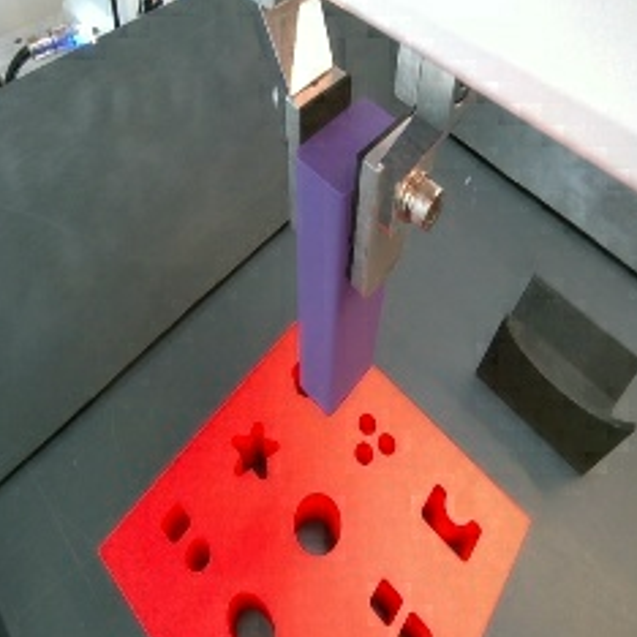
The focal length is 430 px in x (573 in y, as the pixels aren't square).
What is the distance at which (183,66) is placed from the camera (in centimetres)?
43.2

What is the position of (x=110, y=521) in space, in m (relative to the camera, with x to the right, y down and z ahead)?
(-0.176, 0.129, 0.355)

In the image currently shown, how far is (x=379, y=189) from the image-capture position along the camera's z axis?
0.12 meters

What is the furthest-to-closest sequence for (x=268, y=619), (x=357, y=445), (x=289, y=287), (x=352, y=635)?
(x=289, y=287)
(x=357, y=445)
(x=268, y=619)
(x=352, y=635)

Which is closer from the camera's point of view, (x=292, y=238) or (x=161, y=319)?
(x=161, y=319)

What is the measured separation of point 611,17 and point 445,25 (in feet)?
0.08

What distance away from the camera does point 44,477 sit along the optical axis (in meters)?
0.37

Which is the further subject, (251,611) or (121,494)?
(121,494)

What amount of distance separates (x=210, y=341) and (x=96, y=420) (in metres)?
0.12

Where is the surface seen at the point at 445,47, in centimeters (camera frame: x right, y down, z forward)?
(2.3, -3.6, 7.6)

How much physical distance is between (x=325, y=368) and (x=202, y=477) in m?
0.19

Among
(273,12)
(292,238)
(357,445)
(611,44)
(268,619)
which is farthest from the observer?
(292,238)

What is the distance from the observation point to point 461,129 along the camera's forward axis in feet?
2.02

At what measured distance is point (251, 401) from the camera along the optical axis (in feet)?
1.17

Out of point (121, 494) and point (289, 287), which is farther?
point (289, 287)

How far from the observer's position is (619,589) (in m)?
0.36

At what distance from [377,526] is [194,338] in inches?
9.22

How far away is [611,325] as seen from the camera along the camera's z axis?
0.48 metres

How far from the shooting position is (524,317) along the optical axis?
467 millimetres

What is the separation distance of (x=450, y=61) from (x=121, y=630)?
367mm

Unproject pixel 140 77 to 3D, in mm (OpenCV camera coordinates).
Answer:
(-171, -174, 407)

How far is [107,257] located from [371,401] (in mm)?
265

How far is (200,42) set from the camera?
1.444 ft
